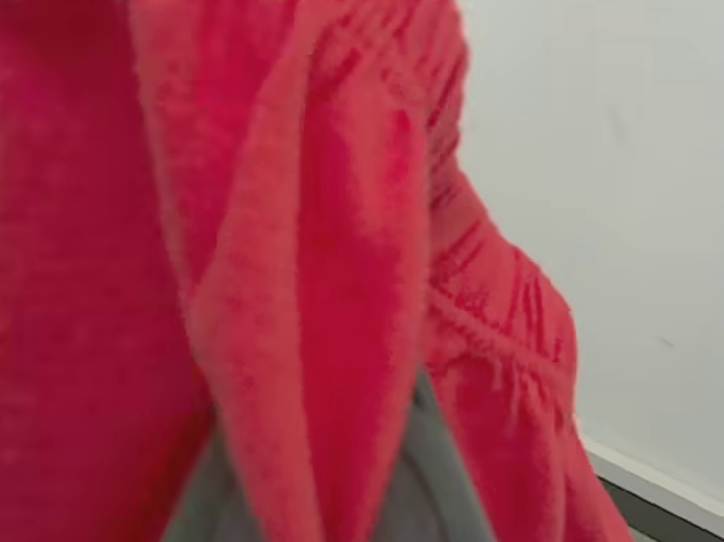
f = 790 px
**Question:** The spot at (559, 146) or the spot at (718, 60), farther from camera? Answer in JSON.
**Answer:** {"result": "spot at (559, 146)"}

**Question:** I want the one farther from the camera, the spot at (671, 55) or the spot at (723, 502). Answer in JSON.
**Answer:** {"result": "spot at (723, 502)"}

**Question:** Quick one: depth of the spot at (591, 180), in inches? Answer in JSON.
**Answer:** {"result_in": 25}

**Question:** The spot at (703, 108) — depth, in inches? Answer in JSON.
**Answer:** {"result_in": 22}

